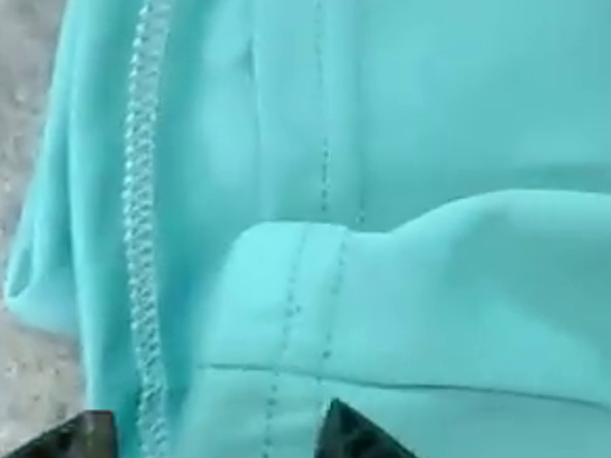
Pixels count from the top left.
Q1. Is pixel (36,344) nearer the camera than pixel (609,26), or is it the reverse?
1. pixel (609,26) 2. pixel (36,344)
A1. 1. pixel (609,26)

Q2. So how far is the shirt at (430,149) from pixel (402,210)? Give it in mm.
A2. 9 mm

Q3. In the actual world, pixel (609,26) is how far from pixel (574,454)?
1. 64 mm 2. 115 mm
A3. 1. 64 mm

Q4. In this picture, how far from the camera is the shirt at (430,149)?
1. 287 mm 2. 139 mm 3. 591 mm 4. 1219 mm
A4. 2. 139 mm

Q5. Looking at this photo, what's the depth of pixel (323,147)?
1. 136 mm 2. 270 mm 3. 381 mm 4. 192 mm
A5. 1. 136 mm

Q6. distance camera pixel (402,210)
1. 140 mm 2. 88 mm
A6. 1. 140 mm

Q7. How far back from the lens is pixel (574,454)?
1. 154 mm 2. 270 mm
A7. 1. 154 mm

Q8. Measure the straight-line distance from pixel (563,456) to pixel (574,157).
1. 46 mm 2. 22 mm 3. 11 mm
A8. 1. 46 mm

